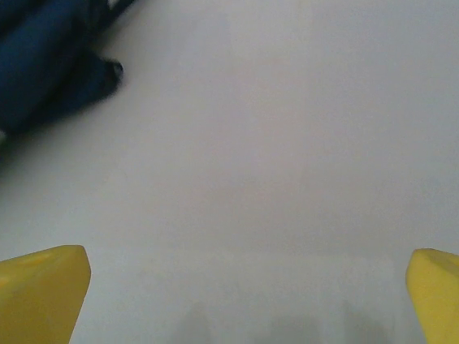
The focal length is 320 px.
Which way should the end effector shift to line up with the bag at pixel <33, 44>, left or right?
Left.
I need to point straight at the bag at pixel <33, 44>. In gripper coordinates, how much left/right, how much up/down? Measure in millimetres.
117 millimetres to the left and 46 millimetres up.
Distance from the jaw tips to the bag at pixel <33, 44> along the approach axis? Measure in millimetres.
~111 millimetres.
